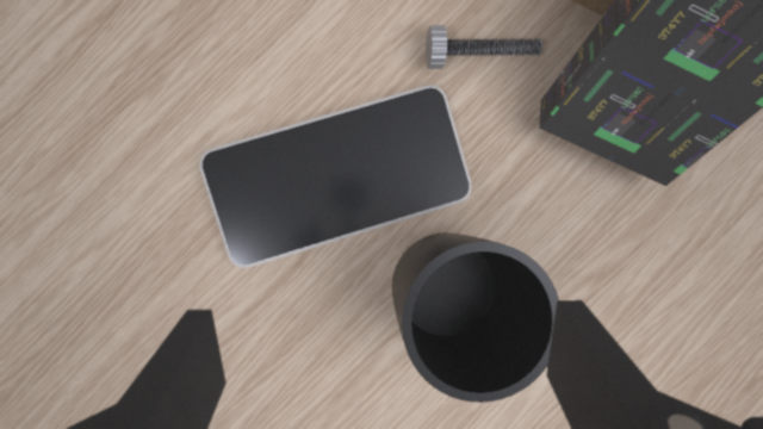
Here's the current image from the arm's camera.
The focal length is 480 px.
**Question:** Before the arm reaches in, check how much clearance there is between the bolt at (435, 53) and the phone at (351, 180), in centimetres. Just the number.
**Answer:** 0.9

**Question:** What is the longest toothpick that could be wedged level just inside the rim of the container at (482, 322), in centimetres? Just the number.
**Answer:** 6.3

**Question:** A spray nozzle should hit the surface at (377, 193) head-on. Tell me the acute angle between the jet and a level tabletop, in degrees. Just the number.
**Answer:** 90

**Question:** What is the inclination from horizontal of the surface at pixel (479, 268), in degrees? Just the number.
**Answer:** 0

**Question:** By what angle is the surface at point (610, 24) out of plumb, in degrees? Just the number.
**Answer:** 0

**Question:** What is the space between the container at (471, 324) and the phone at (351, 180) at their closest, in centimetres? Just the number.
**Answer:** 1.4

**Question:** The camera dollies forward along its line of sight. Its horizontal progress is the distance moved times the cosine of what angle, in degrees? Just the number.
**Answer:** 86

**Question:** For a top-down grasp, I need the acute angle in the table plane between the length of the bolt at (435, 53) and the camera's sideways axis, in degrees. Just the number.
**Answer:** 1

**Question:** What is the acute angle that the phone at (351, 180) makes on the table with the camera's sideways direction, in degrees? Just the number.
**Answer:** 17

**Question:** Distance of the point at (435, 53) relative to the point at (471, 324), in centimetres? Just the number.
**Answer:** 16.0

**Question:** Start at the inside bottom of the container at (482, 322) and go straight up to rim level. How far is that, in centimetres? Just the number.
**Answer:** 7.7

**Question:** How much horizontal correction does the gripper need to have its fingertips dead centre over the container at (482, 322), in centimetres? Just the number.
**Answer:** 5.5

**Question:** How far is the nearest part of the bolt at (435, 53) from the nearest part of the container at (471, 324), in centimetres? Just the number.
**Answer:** 9.6

